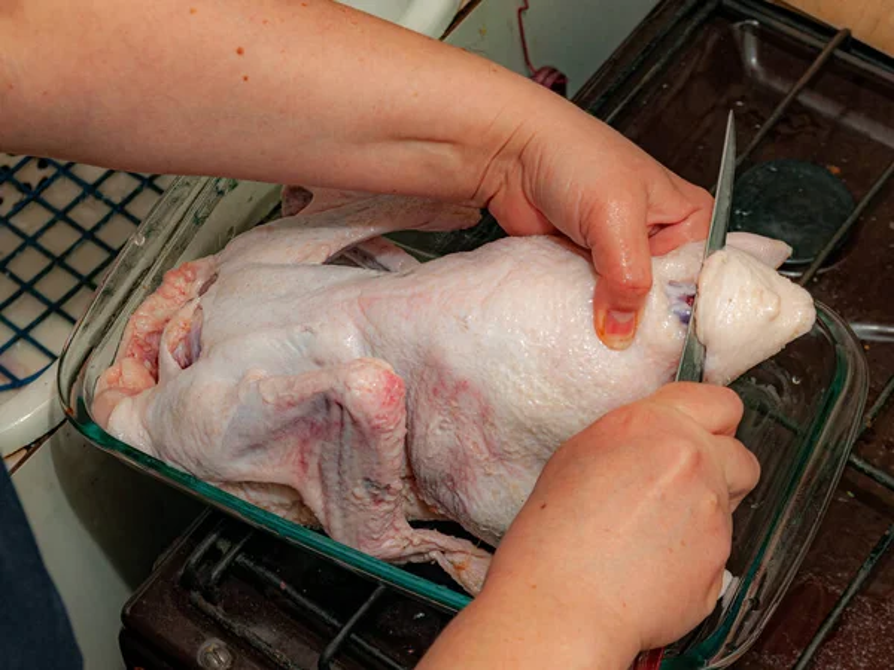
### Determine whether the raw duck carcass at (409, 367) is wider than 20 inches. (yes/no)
no

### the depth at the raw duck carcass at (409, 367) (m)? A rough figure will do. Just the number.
0.71

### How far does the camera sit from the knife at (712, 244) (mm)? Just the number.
685

